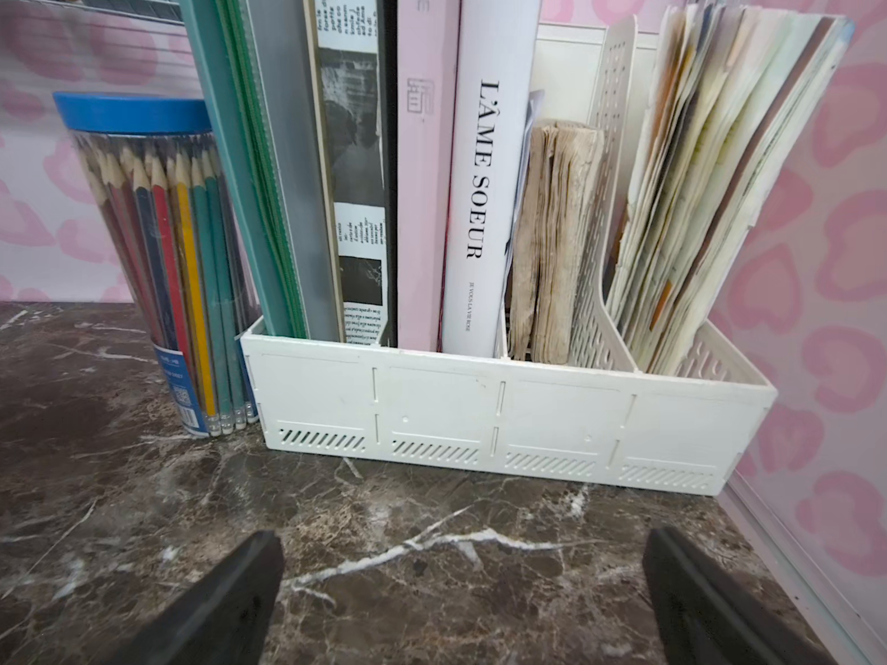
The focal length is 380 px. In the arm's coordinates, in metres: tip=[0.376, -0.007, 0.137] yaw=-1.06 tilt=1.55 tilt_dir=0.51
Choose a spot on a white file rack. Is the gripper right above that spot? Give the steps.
White file rack: pixel (507, 414)
Going straight down, the gripper lands: below the picture
Offset right in the picture ≈ 0.034 m
Offset up in the picture ≈ 0.136 m
Picture right, in the arm's axes = (cos(yaw), sin(yaw)) = (cos(-1.06), sin(-1.06)) = (0.489, -0.872)
Picture up, in the arm's axes = (-sin(yaw), cos(yaw)) = (0.872, 0.489)
Move = offset right × picture right + offset up × picture up = 0.034 × (0.489, -0.872) + 0.136 × (0.872, 0.489) = (0.135, 0.037) m
New position = tip + move = (0.376, -0.007) + (0.135, 0.037) = (0.511, 0.030) m
Distance to move = √(0.135² + 0.037²) = 0.140 m
Lined up (within 0.02 m)? 0.140 ≥ 0.02, so no
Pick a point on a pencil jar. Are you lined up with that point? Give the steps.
Pencil jar: pixel (170, 261)
Going straight down, the gripper lands: below the picture
Offset right in the picture ≈ -0.171 m
Offset up in the picture ≈ 0.150 m
Picture right, in the arm's axes = (cos(yaw), sin(yaw)) = (cos(-1.06), sin(-1.06)) = (0.489, -0.872)
Picture up, in the arm's axes = (-sin(yaw), cos(yaw)) = (0.872, 0.489)
Move = offset right × picture right + offset up × picture up = -0.171 × (0.489, -0.872) + 0.150 × (0.872, 0.489) = (0.047, 0.222) m
New position = tip + move = (0.376, -0.007) + (0.047, 0.222) = (0.423, 0.215) m
Distance to move = √(0.047² + 0.222²) = 0.227 m
Lined up (within 0.02 m)? 0.227 ≥ 0.02, so no
